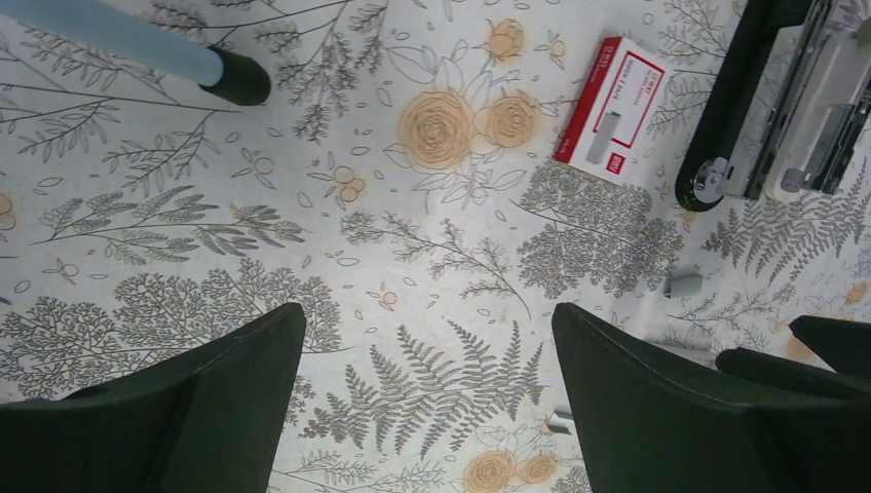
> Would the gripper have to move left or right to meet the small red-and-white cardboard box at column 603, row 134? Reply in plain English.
That's right.
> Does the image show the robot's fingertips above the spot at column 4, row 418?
Yes.
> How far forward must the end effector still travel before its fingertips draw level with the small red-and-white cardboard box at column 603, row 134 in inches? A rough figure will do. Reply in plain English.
5 inches in the pointing direction.
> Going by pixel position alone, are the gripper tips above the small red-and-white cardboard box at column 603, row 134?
No.
